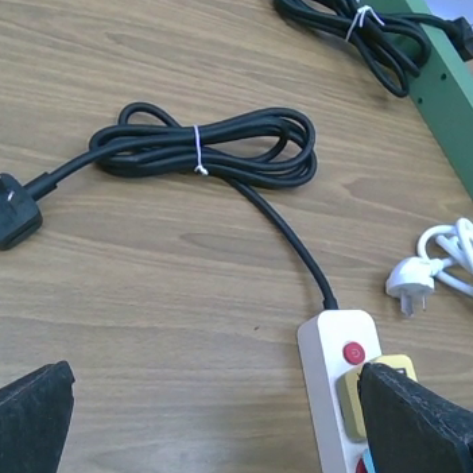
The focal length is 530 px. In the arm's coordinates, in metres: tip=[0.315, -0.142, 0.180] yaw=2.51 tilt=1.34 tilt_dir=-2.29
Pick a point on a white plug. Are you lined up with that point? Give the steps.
White plug: pixel (411, 280)
Spot straight below the gripper: (115, 466)
Offset right in the picture ≈ 0.195 m
Offset up in the picture ≈ 0.138 m
Picture right, in the arm's axes = (cos(yaw), sin(yaw)) = (cos(2.51), sin(2.51)) = (-0.807, 0.590)
Picture up, in the arm's axes = (-sin(yaw), cos(yaw)) = (-0.590, -0.807)
Move = offset right · picture right + offset up · picture up = 0.195 · (-0.807, 0.590) + 0.138 · (-0.590, -0.807) = (-0.239, 0.004) m
New position = tip + move = (0.315, -0.142) + (-0.239, 0.004) = (0.076, -0.138) m
Length of the move = √((-0.239)² + 0.004²) = 0.239 m
Lined up (within 0.02 m)? 0.239 ≥ 0.02, so no
